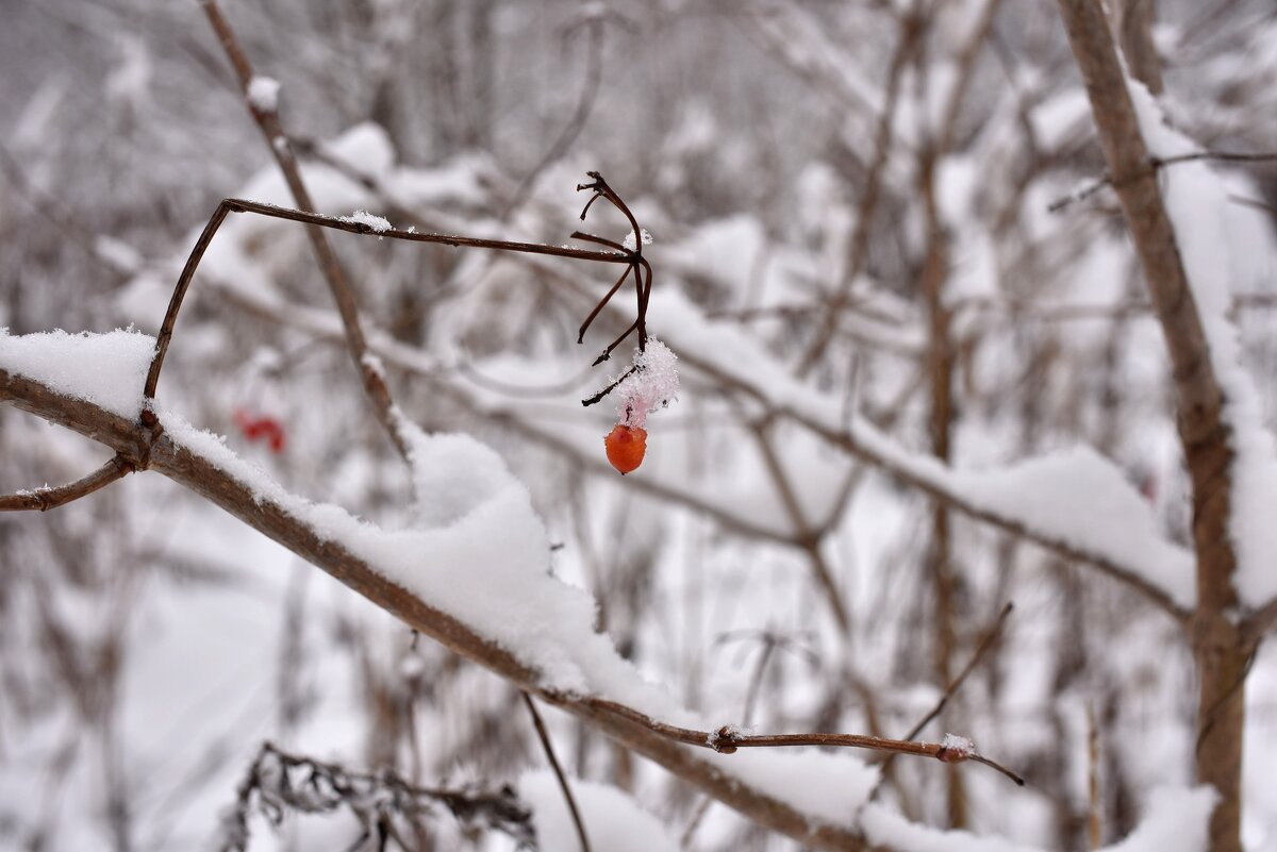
In camera coordinates, the hanging berry on stalk at pixel (649, 351) has a depth of 24 cm.
Compared with pixel (195, 445), pixel (1142, 150) is farther from the lens by 9 cm.
The vector from the hanging berry on stalk at pixel (649, 351) to pixel (333, 529) has a length of 10 cm.
